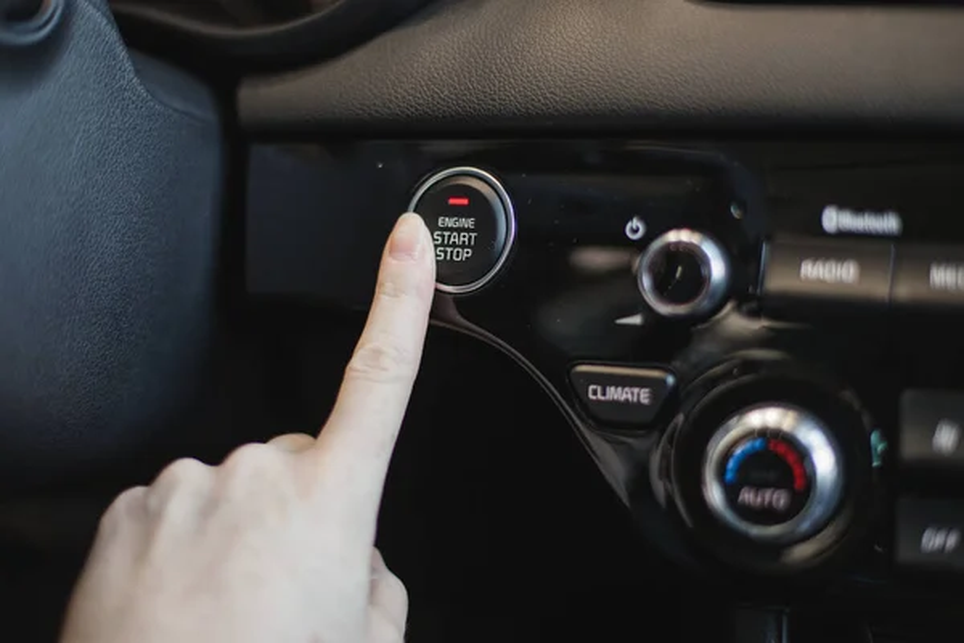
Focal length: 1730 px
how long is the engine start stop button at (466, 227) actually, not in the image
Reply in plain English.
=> I'd guess 3.6 cm.
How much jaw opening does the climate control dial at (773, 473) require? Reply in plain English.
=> My estimate is 3.8 cm.
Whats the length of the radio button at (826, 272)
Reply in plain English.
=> 3.4 cm or so.
